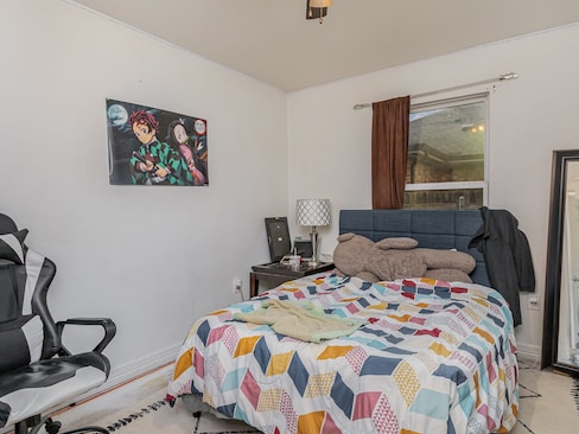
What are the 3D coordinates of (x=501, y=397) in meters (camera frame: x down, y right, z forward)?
(0.88, 1.03, 1.86)

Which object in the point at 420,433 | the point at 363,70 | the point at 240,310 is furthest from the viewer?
the point at 363,70

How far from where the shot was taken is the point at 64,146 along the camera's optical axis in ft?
8.01

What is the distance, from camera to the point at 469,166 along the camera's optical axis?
11.3 ft

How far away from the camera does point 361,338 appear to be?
1899 millimetres

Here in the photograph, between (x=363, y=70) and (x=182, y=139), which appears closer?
(x=182, y=139)

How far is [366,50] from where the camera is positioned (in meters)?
3.28

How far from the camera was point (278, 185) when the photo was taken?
14.2ft

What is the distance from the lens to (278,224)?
4244 millimetres

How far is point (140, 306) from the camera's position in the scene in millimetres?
2906

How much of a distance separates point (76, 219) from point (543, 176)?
11.6ft

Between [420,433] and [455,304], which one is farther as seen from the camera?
[455,304]

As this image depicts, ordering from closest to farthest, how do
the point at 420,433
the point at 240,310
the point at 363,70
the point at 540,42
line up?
the point at 420,433
the point at 240,310
the point at 540,42
the point at 363,70

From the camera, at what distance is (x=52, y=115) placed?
2.38m

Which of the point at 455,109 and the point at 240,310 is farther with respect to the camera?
the point at 455,109

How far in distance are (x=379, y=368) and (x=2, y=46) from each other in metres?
2.66

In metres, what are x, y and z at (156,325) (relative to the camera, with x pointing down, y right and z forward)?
(0.87, -1.07, 3.03)

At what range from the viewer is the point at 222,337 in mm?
2049

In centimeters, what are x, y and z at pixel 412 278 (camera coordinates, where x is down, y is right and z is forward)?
(49, 99, 305)

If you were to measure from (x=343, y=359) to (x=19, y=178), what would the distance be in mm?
2125

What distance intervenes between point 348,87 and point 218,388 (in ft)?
10.5

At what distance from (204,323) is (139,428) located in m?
0.72

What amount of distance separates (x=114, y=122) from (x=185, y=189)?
2.61 ft
